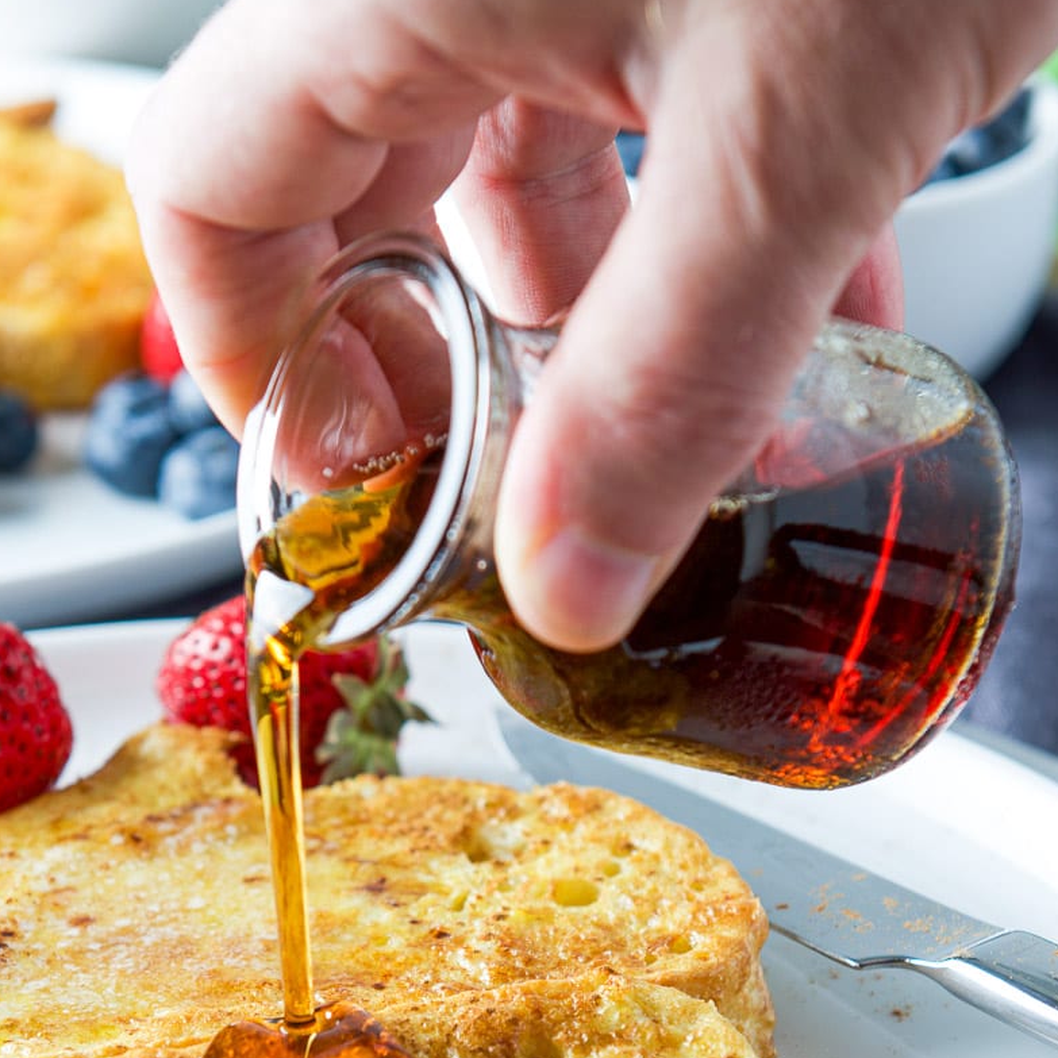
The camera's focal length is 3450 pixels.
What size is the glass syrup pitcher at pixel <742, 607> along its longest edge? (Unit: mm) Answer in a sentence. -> In real life, the glass syrup pitcher at pixel <742, 607> is about 82 millimeters long.
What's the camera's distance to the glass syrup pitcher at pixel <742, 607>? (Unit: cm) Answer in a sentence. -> The estimated depth of the glass syrup pitcher at pixel <742, 607> from the camera is 35.7 centimeters.
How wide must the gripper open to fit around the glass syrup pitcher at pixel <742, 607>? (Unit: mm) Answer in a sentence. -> In reality, the glass syrup pitcher at pixel <742, 607> is 51 millimeters wide.
